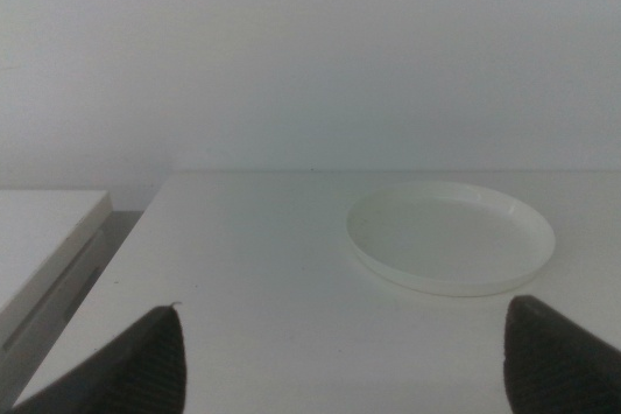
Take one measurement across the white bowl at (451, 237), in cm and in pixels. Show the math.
Physical size: about 17.7 cm
Edge pixels: (346, 228), (554, 249)
Size in the image = sqrt((554 - 346)^2 + (249 - 228)^2) = 209 px
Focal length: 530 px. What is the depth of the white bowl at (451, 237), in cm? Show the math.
Distance from the camera = focal length * physical size / size in the image = 530 * 17.7 / 209 = 44.9 cm
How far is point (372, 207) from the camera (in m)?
0.528
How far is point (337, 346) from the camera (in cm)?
36.2
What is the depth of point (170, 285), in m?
0.427
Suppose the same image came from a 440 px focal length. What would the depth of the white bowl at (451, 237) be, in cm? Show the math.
Distance from the camera = focal length * physical size / size in the image = 440 * 17.7 / 209 = 37.3 cm
